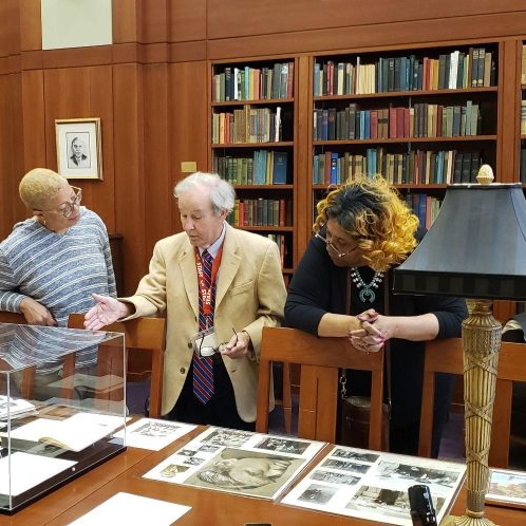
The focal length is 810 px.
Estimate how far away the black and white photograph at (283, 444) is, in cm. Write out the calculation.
Edge pixels: (258, 442), (307, 449)
Physical span: about 14.5 cm
Span in the image = sqrt((307 - 258)^2 + (449 - 442)^2) = 49 px
Distance from the camera = focal length * physical span / span in the image = 810 * 14.5 / 49 = 239.7 cm
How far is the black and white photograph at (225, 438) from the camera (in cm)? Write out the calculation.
Edge pixels: (200, 434), (248, 441)
Physical span: about 15.0 cm
Span in the image = sqrt((248 - 200)^2 + (441 - 434)^2) = 49 px
Distance from the camera = focal length * physical span / span in the image = 810 * 15.0 / 49 = 248.0 cm
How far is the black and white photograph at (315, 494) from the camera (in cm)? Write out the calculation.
Edge pixels: (299, 499), (336, 489)
Physical span: about 9.6 cm
Span in the image = sqrt((336 - 299)^2 + (499 - 489)^2) = 38 px
Distance from the camera = focal length * physical span / span in the image = 810 * 9.6 / 38 = 204.6 cm
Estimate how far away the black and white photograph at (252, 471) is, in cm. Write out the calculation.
Edge pixels: (184, 483), (306, 461)
Physical span: about 33.1 cm
Span in the image = sqrt((306 - 184)^2 + (483 - 461)^2) = 124 px
Distance from the camera = focal length * physical span / span in the image = 810 * 33.1 / 124 = 216.2 cm
